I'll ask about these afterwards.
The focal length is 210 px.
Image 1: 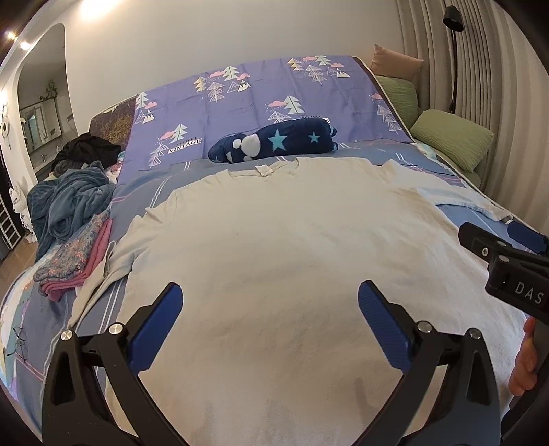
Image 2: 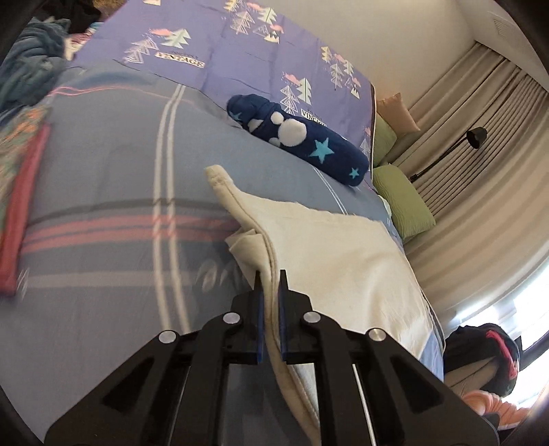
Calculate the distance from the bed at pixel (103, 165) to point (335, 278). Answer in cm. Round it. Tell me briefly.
approx 28 centimetres
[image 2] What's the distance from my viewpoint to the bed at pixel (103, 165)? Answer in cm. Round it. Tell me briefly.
That's 17 centimetres.
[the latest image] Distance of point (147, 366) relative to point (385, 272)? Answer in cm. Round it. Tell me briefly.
Somewhere around 32 centimetres.
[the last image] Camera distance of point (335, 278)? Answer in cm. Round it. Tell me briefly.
The depth is 20 centimetres.
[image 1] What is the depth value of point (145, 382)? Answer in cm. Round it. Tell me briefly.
Maybe 12 centimetres.
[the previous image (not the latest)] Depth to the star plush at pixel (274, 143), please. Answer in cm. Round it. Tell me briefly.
Estimated at 52 centimetres.
